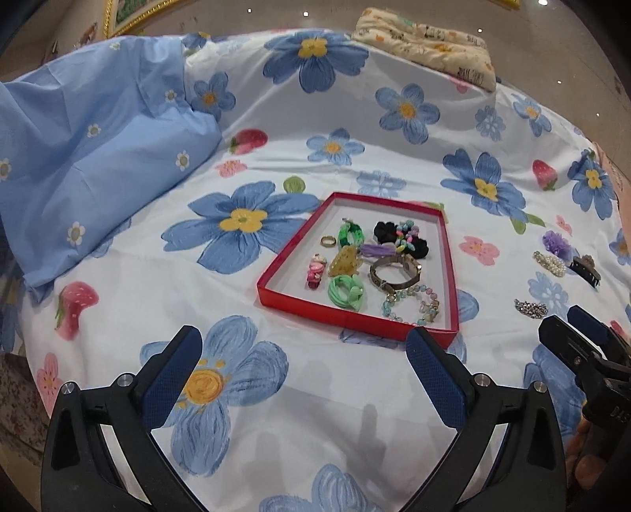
Q: Length of the straight line joining pixel (409, 201) and pixel (495, 380) (metres)?
A: 0.391 m
Q: Length of the straight line joining pixel (323, 255) and pixel (292, 371) (metres)?
A: 0.208 m
Q: Length of the straight line joining pixel (113, 268) and pixel (151, 113) (metres)?
A: 0.533 m
Q: Please identify which of pixel (495, 380) and pixel (151, 113) is nearest the camera.
A: pixel (495, 380)
Q: What's the range from the camera to pixel (409, 201) (metres)?
A: 0.463 m
Q: What distance is pixel (379, 459) from the camera at (metres)?
A: 0.111 m
Q: Quick one: pixel (292, 371) or pixel (113, 268), which is farther out from the camera?
A: pixel (113, 268)
